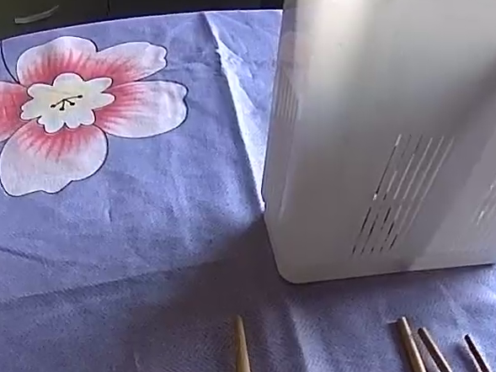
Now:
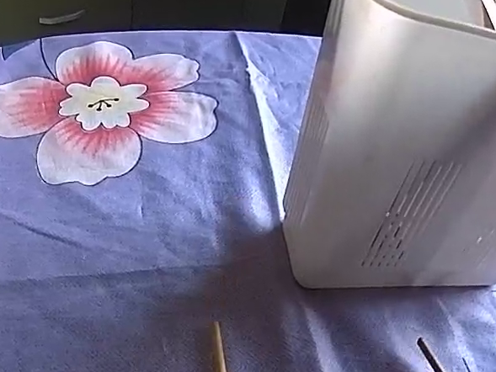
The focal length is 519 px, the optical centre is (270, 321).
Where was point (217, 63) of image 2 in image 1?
[185, 47]
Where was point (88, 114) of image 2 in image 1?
[50, 115]
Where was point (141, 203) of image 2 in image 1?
[108, 206]
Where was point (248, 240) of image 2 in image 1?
[225, 237]
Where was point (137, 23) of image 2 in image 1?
[109, 14]
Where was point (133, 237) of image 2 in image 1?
[100, 246]
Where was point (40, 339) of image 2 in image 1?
[7, 367]
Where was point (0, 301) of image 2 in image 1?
out of view
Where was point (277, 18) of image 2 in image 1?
out of view
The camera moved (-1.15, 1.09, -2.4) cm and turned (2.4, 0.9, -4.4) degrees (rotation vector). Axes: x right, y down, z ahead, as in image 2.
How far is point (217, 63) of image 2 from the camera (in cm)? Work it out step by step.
Same point in image 1: (185, 47)
Lens distortion: too large to triangulate
Depth: about 37.3 cm
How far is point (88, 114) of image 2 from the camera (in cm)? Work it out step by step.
Same point in image 1: (50, 115)
Lens distortion: too large to triangulate
Depth: about 31.9 cm
